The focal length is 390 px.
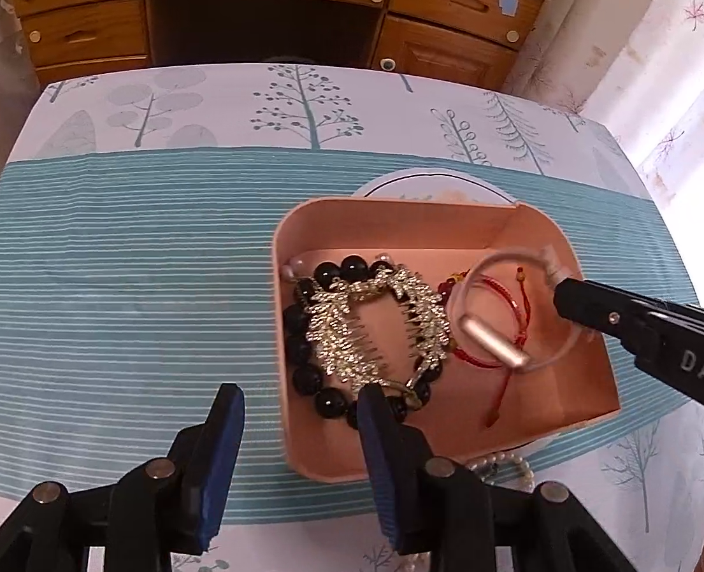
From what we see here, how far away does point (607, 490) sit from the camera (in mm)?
198

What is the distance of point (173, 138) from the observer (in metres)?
0.241

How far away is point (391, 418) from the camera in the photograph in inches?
3.98

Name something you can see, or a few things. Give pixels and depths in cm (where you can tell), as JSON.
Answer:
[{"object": "red cord bracelet", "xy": [497, 365]}, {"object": "bench", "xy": [122, 301], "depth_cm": 18.3}, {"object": "pink box", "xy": [446, 211], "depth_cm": 21.0}, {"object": "rhinestone hair comb", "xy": [376, 327], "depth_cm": 20.2}]

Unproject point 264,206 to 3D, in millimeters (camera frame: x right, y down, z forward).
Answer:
(-53, -49, 232)

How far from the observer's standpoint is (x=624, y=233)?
322 millimetres

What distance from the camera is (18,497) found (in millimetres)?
120

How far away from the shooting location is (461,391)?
0.667 ft

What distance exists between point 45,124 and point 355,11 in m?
0.672

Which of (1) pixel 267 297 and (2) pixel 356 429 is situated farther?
(1) pixel 267 297

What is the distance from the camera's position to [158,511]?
0.061 metres

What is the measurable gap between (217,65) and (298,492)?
0.330m

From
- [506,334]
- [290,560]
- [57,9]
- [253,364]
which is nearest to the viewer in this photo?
[290,560]

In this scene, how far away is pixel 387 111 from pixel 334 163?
86mm

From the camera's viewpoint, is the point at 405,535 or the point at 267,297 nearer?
the point at 405,535

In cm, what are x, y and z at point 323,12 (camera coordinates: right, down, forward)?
(-4.1, -56.0, 66.2)

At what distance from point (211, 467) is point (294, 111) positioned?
269mm

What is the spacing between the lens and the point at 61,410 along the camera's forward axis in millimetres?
148
